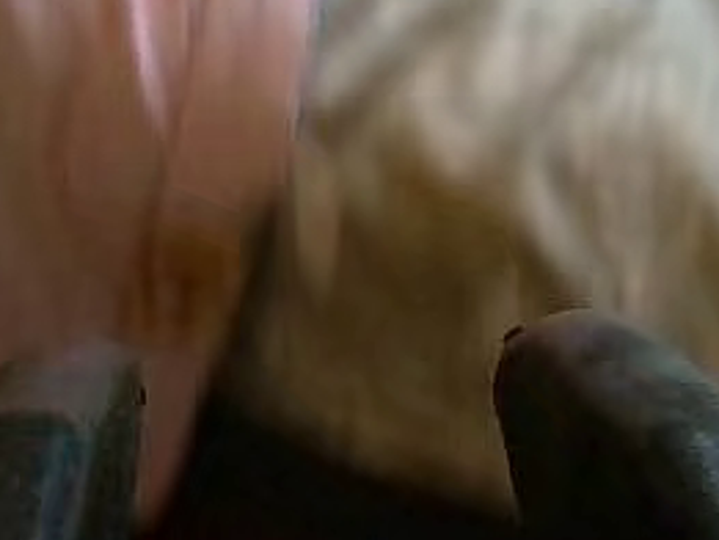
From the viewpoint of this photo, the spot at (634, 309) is 50.7 centimetres away.
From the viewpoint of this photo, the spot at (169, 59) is 47.5 centimetres away.
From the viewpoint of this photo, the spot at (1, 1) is 46.3 centimetres away.
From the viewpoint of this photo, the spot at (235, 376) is 56.3 centimetres away.
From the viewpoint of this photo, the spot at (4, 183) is 47.9 centimetres away.
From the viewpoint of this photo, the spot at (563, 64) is 52.7 centimetres away.
